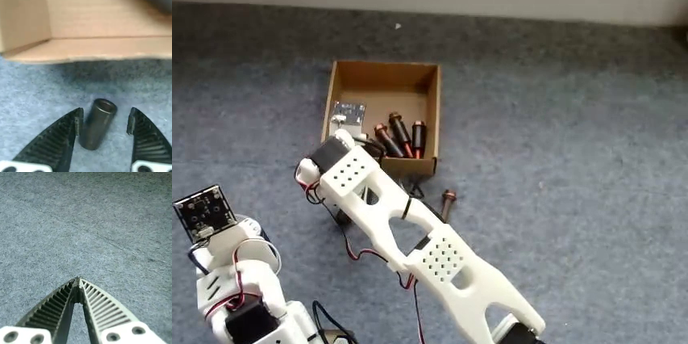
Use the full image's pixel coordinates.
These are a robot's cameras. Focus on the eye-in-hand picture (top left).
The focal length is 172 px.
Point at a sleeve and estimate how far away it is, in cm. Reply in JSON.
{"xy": [97, 122], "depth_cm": 11.5}
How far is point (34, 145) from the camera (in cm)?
8.5
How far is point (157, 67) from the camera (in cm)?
11.4
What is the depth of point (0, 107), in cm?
13.3
